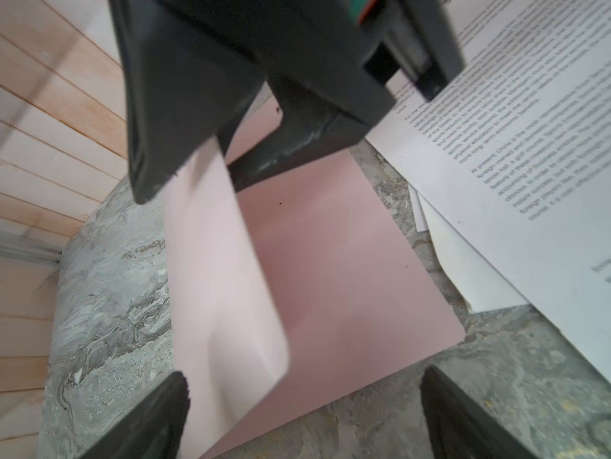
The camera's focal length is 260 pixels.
farther item, pixel x=586, y=58 vs pixel x=535, y=312: pixel x=586, y=58
viewer distance to pixel x=147, y=280 (mm): 346
depth to pixel x=479, y=26 (mm): 215
pixel x=109, y=177 camera depth (mm): 531
